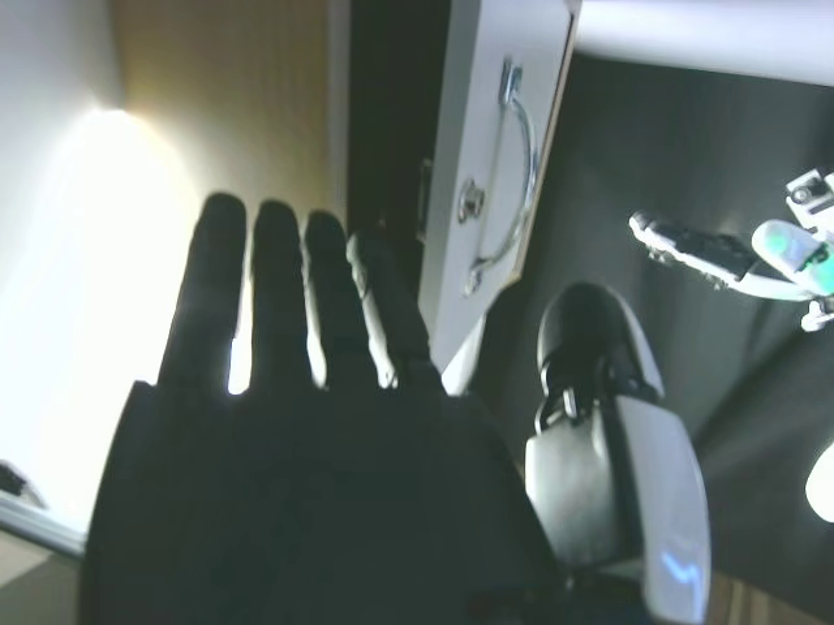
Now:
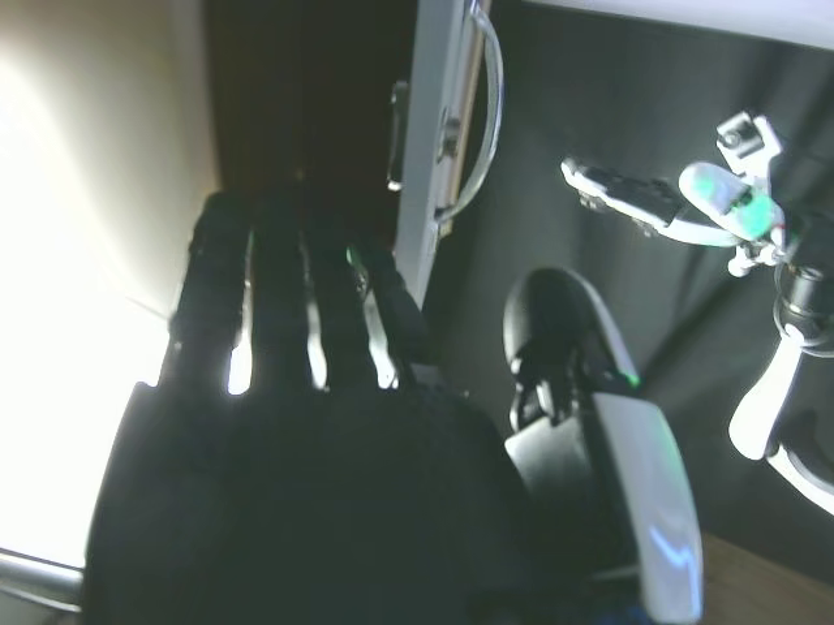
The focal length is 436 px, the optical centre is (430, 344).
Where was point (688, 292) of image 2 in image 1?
[758, 343]
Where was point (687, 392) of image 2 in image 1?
[756, 446]
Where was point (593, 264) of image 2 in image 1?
[657, 312]
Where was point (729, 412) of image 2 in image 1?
[807, 466]
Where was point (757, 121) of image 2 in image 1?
[828, 178]
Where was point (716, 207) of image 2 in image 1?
[789, 264]
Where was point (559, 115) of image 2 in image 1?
[625, 168]
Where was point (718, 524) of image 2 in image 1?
[791, 590]
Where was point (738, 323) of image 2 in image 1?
[812, 377]
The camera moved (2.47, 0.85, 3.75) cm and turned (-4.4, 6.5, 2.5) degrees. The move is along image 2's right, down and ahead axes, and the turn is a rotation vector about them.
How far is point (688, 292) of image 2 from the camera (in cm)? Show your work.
In image 1: (758, 343)
Lens distortion: small
Corrected for the turn = (758, 343) rotated by (4.4, -6.5, -2.5) degrees = (686, 298)
Disparity in y = 298 - 292 = 6 px, too small to triangulate
Estimated depth: about 86.3 cm
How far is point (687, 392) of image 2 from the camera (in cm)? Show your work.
In image 1: (756, 446)
Lens distortion: small
Corrected for the turn = (756, 446) rotated by (4.4, -6.5, -2.5) degrees = (684, 393)
Disparity in x = 684 - 687 = -3 px, too small to triangulate
Estimated depth: about 94.6 cm
